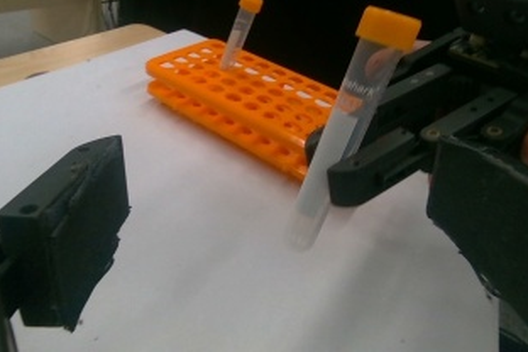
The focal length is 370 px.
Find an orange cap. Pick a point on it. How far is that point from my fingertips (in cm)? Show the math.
Where the fingertips would meet: pixel (272, 155), depth ≈ 11.2 cm
Orange cap: pixel (388, 27), depth ≈ 13.1 cm
Ahead = object depth - fingertip depth = 13.1 - 11.2 = 1.9 cm
Right of the fingertips ≈ 4.3 cm
Down from the fingertips ≈ -4.5 cm
Distance = sqrt(ahead^2 + right^2 + down^2) = sqrt(1.9^2 + 4.3^2 + (-4.5)^2) = 6.5 cm
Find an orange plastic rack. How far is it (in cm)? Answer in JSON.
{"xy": [256, 102], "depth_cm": 35.7}
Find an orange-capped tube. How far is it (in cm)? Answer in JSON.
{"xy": [251, 0], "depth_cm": 35.2}
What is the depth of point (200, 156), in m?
0.35
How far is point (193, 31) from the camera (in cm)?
140.2
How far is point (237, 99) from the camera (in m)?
0.36
